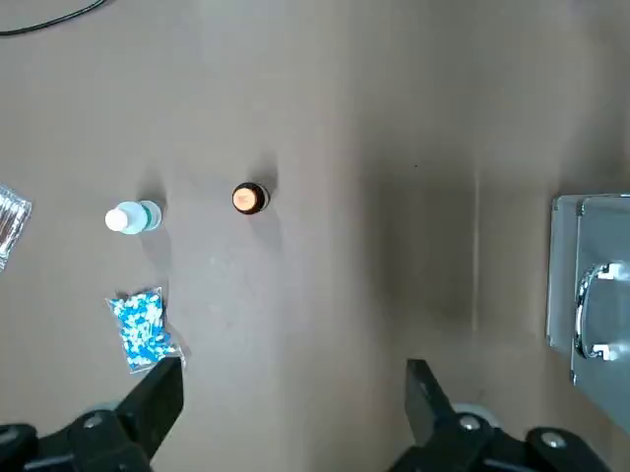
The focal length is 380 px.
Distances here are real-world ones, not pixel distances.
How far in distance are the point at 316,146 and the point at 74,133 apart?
37.2 centimetres

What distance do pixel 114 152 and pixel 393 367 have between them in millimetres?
559

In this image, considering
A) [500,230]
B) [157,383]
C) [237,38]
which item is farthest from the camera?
[500,230]

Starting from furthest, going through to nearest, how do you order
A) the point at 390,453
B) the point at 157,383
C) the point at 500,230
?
the point at 390,453
the point at 500,230
the point at 157,383

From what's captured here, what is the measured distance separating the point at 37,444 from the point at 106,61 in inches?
24.51

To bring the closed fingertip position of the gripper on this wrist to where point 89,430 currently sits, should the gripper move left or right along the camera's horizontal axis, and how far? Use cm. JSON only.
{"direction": "left", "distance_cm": 4.8}

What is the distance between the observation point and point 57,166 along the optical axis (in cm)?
58.5

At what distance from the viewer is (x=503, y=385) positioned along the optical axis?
0.64 meters

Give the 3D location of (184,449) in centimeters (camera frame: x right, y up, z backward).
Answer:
(-22.5, -35.5, -64.4)

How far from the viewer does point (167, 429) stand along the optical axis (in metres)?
0.13

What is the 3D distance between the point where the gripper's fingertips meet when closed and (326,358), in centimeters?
49.2

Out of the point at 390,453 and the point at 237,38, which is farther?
the point at 390,453

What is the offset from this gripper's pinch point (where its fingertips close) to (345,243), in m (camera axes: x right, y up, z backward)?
(0.053, 0.048, -0.449)

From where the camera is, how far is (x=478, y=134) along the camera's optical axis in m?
0.59

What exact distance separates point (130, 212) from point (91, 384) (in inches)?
12.79

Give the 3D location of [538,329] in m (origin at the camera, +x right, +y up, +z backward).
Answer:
(0.366, -0.146, -0.625)

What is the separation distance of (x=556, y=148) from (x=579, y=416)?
17.78 inches

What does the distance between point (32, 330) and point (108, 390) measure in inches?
6.13

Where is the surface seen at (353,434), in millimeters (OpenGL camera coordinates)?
(63, -327, -644)

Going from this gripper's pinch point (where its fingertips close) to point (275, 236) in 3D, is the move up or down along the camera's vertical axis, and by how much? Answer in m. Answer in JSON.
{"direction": "up", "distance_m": 0.058}

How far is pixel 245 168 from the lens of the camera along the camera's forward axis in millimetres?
590

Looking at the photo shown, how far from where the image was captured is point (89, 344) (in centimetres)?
62.0

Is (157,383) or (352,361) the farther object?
(352,361)

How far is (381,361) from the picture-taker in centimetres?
62.9

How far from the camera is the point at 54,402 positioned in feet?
2.07

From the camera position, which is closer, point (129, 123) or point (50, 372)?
point (129, 123)

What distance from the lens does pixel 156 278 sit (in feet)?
2.00
